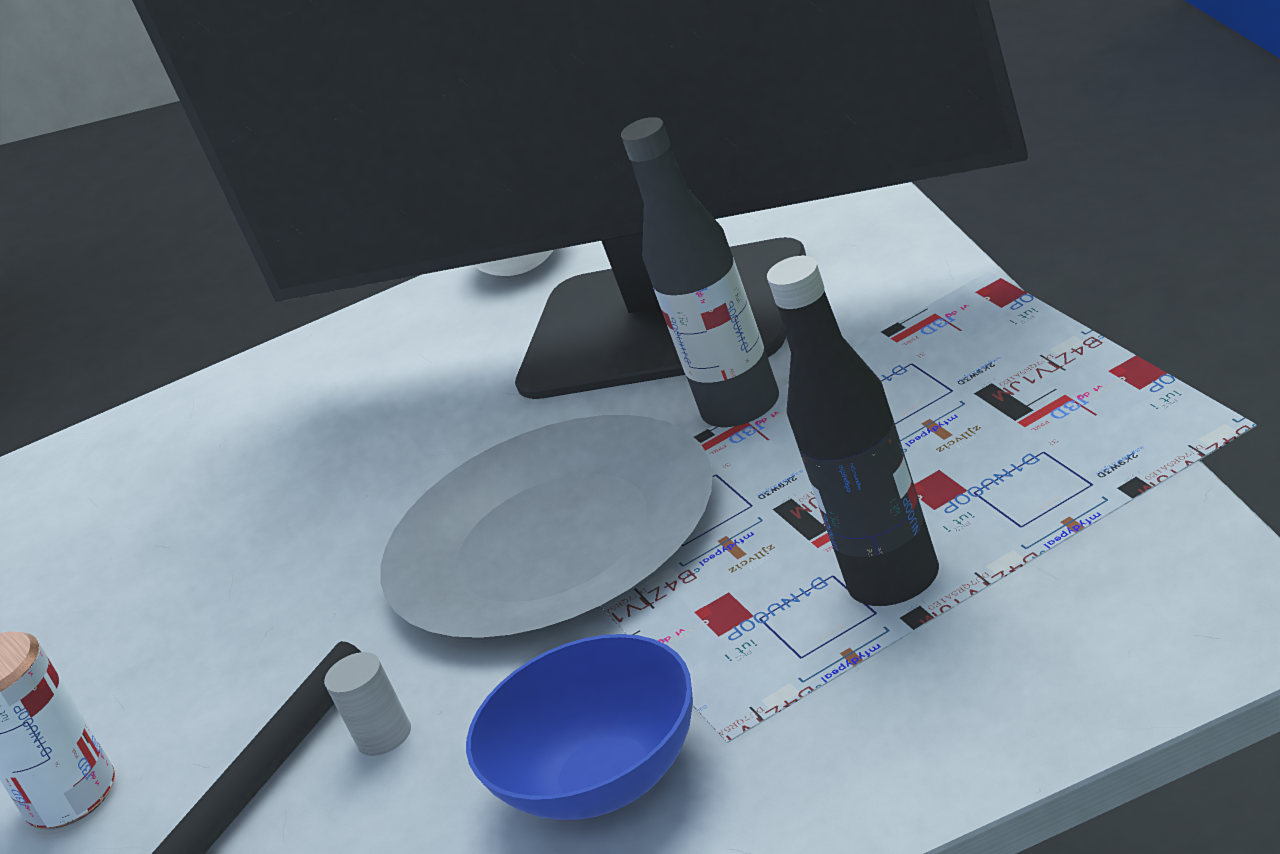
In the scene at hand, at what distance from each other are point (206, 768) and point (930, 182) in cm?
211.1

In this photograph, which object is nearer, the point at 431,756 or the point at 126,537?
the point at 431,756

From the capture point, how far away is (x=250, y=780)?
1.437 meters

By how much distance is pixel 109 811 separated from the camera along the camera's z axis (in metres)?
1.488

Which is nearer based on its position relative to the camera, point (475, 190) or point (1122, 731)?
point (1122, 731)

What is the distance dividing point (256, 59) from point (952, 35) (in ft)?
1.717

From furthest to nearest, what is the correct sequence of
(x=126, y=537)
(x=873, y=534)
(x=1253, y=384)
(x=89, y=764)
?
(x=1253, y=384) > (x=126, y=537) > (x=89, y=764) > (x=873, y=534)

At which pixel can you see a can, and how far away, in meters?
[46, 740], 1.455 meters

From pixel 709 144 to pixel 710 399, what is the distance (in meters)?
0.199

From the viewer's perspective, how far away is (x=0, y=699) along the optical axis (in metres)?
1.430

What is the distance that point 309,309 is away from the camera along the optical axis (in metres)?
3.705

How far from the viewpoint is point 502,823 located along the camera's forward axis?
4.439ft

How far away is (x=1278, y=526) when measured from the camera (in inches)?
98.13

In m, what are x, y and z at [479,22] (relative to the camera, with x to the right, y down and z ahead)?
(-0.117, -0.296, 1.655)

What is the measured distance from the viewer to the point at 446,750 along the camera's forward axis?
1428 millimetres

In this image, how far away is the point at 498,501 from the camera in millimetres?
1636

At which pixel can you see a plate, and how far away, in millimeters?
(546, 526), 1591 millimeters

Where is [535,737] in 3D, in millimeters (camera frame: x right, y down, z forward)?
(-64, 190, 1385)

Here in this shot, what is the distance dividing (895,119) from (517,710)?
537mm
